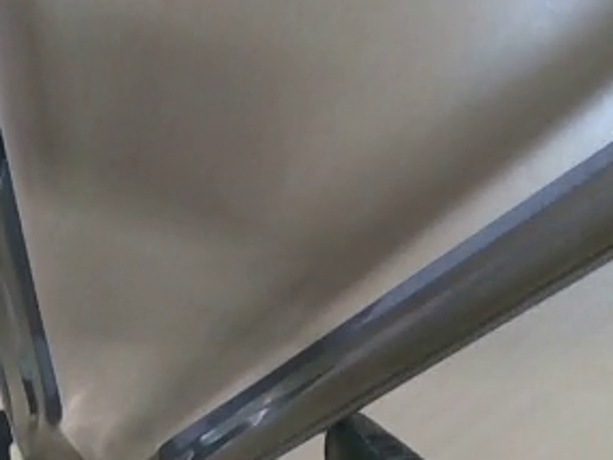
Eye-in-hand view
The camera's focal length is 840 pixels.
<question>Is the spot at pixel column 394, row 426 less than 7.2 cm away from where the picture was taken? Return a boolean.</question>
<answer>False</answer>
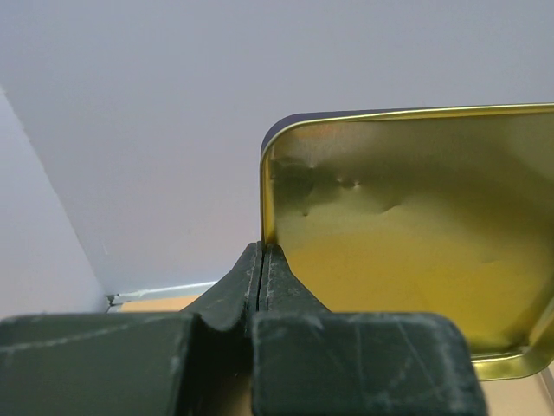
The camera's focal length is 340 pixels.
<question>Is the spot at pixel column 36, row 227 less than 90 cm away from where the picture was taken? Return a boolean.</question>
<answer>True</answer>
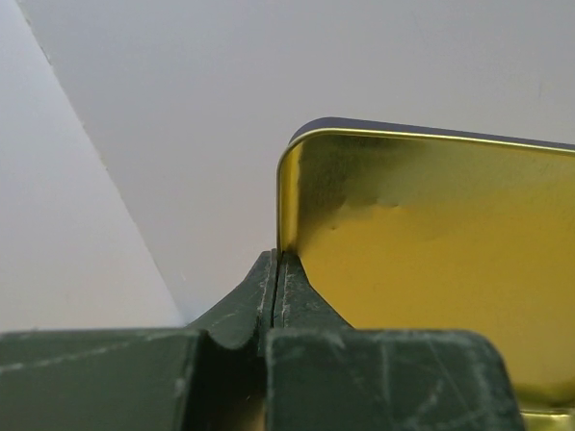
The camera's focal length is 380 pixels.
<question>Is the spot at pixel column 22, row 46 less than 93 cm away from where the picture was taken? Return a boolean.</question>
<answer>True</answer>
